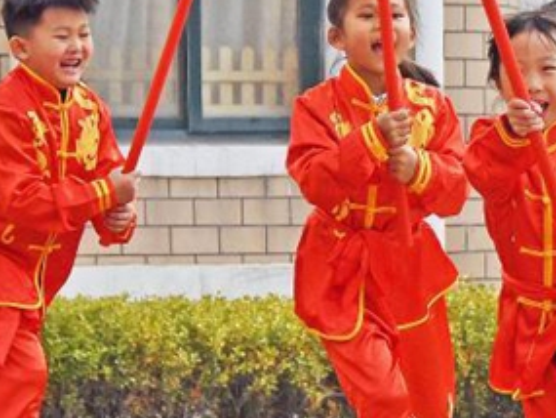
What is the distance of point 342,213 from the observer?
33.3 feet

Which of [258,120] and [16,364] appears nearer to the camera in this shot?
[16,364]

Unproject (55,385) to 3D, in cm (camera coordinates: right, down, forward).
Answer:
(-99, 79, 1539)

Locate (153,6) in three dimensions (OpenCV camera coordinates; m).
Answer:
(-0.61, -0.98, 16.80)

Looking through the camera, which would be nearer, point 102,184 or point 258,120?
point 102,184

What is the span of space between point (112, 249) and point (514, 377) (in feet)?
23.5

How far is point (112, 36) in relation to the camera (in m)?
16.7

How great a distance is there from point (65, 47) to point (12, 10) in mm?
208

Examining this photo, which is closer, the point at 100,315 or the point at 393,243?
the point at 393,243

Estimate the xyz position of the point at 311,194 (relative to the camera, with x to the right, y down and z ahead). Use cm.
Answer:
(10, -4, 1009)

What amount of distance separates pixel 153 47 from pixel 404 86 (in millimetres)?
6560

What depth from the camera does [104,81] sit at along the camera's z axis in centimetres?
1665

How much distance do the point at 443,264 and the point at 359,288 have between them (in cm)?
27

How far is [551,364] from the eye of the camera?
30.9ft

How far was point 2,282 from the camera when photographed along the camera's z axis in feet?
33.7

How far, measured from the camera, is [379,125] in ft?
32.4

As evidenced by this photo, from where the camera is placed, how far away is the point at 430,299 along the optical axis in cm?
1014

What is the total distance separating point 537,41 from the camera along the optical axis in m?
9.71

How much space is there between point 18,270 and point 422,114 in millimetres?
1293

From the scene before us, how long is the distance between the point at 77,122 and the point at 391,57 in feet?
3.68

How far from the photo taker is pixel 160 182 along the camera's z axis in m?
16.4
